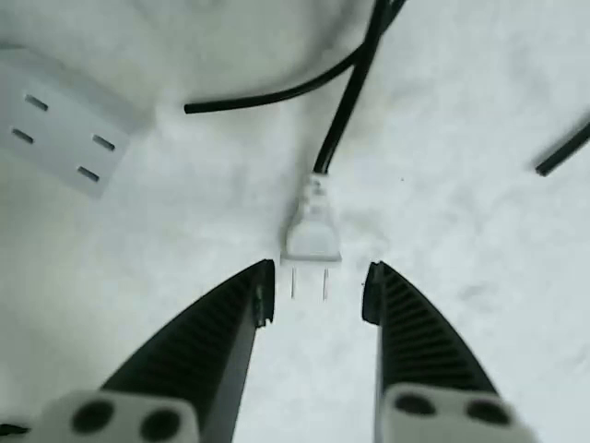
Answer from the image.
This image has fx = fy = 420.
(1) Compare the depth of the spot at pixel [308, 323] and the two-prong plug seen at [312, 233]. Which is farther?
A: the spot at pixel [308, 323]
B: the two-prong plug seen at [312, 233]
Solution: A
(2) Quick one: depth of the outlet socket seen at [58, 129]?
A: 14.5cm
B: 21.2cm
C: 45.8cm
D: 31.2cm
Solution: A
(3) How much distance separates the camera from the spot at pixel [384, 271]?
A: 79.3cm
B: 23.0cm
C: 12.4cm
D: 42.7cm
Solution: C
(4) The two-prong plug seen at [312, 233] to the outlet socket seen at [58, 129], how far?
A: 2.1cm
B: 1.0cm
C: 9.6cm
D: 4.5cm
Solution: C
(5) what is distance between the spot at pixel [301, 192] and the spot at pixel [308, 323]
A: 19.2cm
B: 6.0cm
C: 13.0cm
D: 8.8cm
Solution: B
